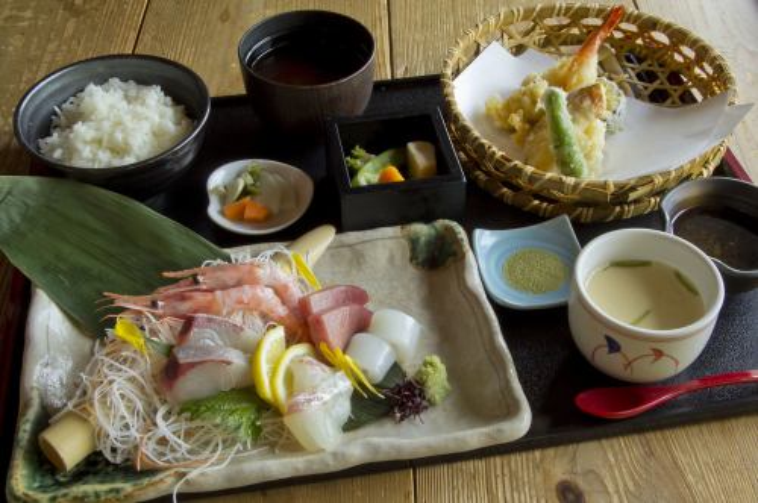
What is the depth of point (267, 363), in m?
0.408
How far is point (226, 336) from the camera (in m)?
0.426
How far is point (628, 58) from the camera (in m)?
0.611
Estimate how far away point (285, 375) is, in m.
0.403
